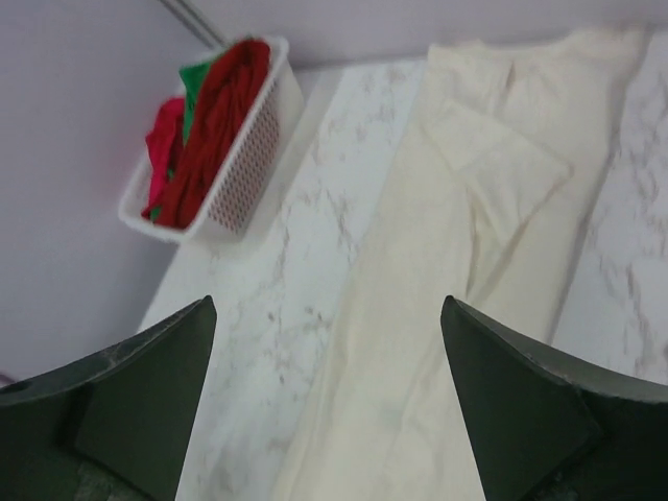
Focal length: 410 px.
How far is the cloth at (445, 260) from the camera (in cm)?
45.6
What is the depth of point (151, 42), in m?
0.697
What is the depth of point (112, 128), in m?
0.681
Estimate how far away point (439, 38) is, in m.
0.542
